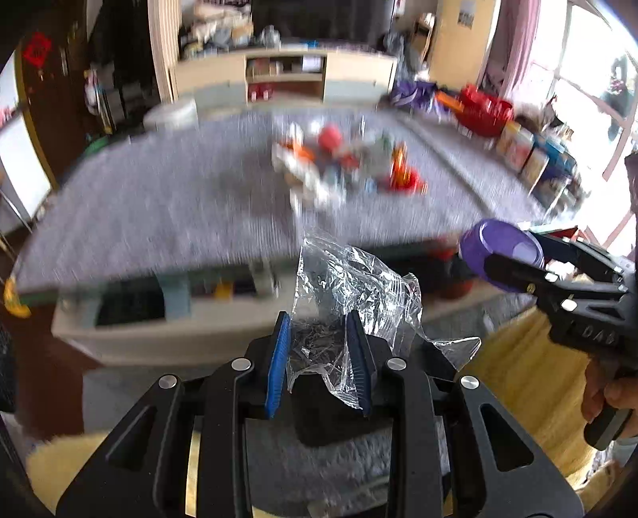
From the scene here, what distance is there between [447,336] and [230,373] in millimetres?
666

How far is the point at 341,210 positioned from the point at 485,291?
0.60 meters

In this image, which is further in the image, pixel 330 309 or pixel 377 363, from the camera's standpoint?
pixel 330 309

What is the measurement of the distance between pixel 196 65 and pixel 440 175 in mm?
1549

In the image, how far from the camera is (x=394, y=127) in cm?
46.8

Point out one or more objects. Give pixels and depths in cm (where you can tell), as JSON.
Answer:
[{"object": "black bin", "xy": [319, 414], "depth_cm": 27.7}, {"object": "crumpled clear plastic bag", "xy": [351, 287]}]

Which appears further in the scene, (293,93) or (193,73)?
(293,93)

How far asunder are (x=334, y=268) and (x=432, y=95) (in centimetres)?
188.4

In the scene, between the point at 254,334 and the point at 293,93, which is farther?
the point at 293,93

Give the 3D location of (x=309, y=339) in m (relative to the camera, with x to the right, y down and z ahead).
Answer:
(-0.006, 0.045, 0.129)

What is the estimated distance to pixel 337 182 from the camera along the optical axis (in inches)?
11.78

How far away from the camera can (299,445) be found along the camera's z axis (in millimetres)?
409

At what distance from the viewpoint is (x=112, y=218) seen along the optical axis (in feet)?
0.82

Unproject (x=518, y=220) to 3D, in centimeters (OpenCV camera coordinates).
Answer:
(33.8, -6.0, 31.3)

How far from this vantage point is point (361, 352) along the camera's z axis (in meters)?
0.09

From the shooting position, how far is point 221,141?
0.38m

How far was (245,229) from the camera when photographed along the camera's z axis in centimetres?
25.1

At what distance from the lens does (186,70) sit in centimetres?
101.3
